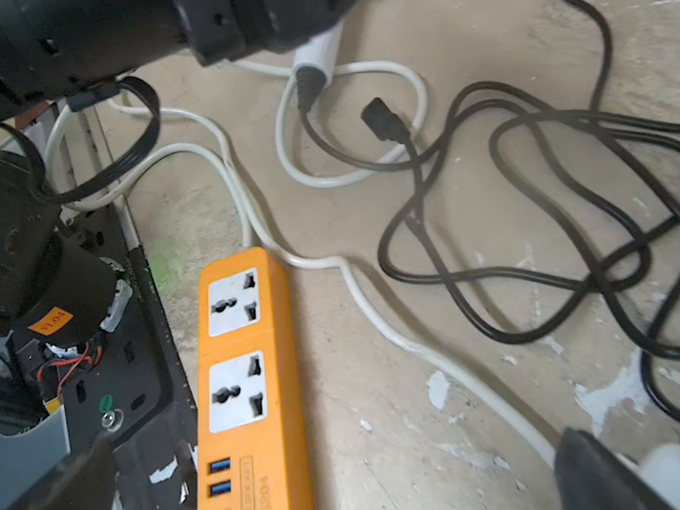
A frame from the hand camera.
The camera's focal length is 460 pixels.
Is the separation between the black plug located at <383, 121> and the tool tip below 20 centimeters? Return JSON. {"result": false}
